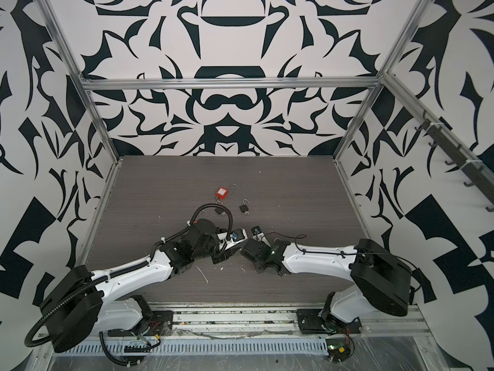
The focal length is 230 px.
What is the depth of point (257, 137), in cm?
120.7
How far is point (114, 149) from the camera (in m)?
1.240
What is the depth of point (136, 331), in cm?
66.2
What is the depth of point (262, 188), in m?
1.136
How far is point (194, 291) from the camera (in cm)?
83.4
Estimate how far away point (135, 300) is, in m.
0.655
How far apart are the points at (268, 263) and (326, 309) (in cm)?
21.7
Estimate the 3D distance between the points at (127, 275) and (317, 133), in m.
1.074
